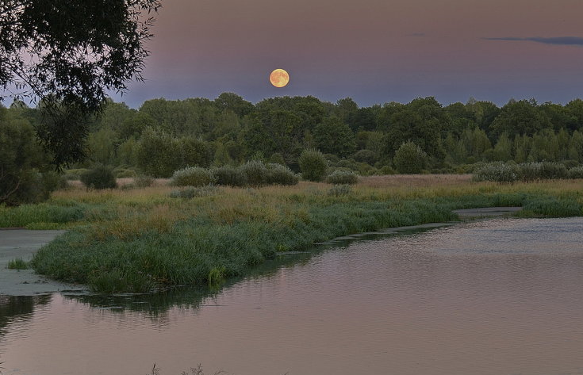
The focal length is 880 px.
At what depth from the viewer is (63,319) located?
1510 cm

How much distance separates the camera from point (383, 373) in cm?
1150

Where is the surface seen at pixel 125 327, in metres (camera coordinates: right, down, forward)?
(-2.70, 2.27, 14.53)

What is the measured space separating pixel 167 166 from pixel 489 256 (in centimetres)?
4399

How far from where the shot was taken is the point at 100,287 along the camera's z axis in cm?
1786

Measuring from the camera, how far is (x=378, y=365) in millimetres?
11936

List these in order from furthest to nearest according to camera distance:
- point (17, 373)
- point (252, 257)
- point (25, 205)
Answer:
point (25, 205)
point (252, 257)
point (17, 373)

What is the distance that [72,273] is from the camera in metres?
18.8

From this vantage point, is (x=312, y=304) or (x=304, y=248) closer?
(x=312, y=304)

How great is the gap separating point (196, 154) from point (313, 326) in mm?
55662

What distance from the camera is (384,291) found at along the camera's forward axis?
18.1 metres

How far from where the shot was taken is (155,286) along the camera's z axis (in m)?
18.2

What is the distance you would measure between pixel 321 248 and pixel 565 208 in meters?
18.3

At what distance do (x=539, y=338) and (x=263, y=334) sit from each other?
428 cm

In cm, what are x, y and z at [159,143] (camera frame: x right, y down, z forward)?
(-982, -325, 6568)

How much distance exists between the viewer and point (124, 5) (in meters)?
9.73

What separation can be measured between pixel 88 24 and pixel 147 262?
10095mm

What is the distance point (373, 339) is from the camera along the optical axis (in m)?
13.5

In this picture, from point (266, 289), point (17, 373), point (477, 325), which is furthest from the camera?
point (266, 289)

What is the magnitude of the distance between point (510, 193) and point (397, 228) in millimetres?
16046

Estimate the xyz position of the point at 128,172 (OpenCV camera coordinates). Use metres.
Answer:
(-13.32, -1.25, 72.67)

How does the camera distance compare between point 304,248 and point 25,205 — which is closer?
point 304,248

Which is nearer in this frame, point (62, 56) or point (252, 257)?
point (62, 56)
